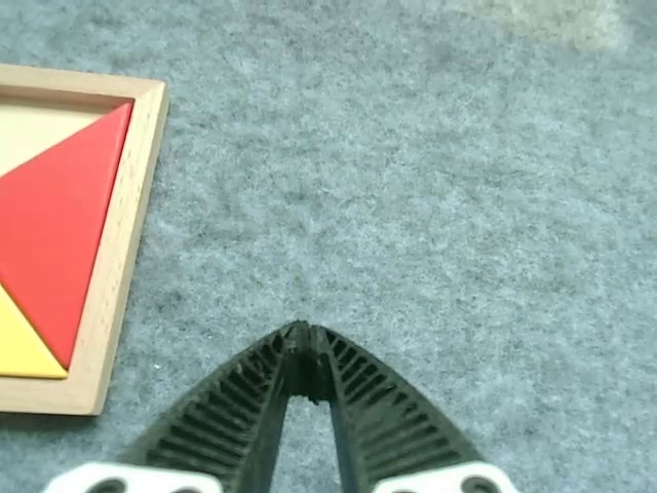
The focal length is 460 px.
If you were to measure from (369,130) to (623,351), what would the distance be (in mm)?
129

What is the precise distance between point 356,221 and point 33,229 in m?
0.110

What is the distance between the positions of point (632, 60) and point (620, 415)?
167mm

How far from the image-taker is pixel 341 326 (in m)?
0.163

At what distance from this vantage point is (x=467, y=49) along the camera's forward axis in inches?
8.43

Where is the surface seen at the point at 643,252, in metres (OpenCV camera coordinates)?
(0.122, 0.002, 0.188)

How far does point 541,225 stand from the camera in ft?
0.612

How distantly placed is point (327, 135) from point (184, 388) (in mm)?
110

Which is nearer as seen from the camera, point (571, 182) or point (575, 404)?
point (575, 404)

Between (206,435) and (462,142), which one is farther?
(462,142)

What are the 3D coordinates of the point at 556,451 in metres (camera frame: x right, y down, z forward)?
(0.073, 0.069, 0.158)

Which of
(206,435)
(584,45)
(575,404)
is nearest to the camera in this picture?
(206,435)

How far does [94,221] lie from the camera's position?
0.156 meters

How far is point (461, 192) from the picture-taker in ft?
0.615

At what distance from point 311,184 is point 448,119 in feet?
0.222

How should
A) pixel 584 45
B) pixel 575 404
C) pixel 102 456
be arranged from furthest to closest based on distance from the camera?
1. pixel 584 45
2. pixel 575 404
3. pixel 102 456

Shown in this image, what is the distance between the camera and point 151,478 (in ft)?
0.230

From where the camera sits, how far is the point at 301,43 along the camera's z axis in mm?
204

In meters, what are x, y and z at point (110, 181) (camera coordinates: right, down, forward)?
(-0.080, -0.023, 0.161)

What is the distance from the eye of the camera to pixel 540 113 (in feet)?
0.676

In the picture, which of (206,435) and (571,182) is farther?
(571,182)

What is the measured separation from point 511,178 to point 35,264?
0.582 feet

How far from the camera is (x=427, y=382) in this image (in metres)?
0.161
